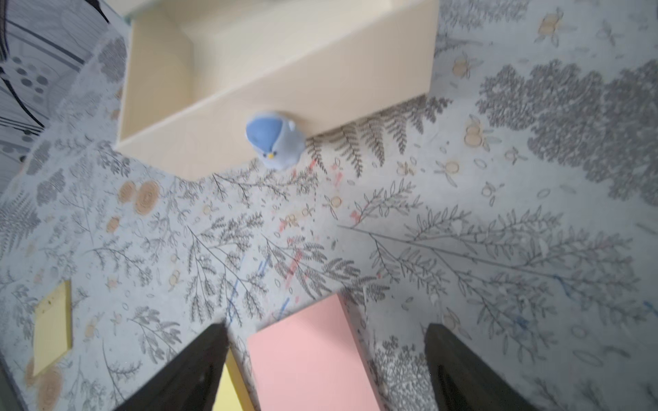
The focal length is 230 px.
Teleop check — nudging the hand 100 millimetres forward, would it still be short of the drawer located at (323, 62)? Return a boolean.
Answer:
false
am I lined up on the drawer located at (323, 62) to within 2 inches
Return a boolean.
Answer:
false
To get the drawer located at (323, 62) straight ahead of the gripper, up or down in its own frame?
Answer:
up
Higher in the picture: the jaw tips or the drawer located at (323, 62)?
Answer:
the drawer located at (323, 62)
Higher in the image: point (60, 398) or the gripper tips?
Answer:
the gripper tips
